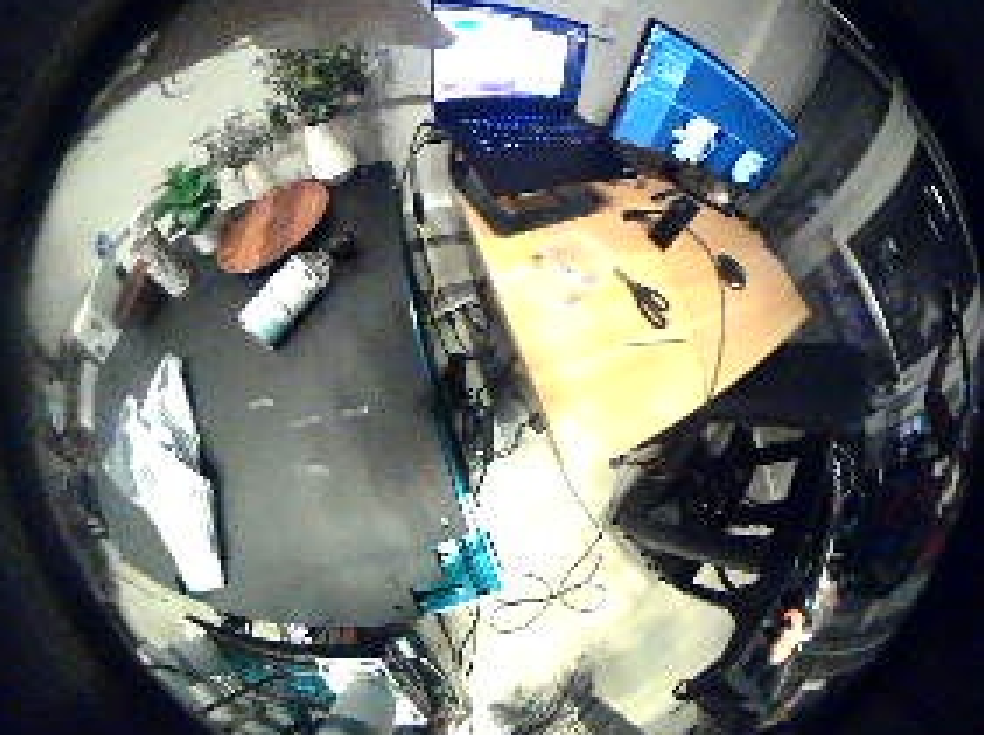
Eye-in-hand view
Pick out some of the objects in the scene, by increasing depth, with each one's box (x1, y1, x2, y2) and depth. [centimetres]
1. white cylindrical container: [238, 252, 333, 346], 30.7 cm
2. white cylindrical container: [301, 122, 357, 186], 40.1 cm
3. black scissors: [613, 270, 672, 329], 46.1 cm
4. black computer mouse: [714, 252, 749, 290], 54.9 cm

